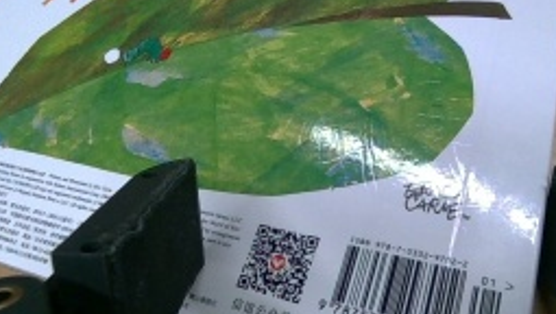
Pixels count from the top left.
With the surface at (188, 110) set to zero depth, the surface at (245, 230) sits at -23 mm.
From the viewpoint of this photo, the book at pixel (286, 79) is 117 mm away.
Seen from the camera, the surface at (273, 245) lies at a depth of 95 mm.
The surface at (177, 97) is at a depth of 126 mm.
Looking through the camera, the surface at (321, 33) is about 123 mm away.
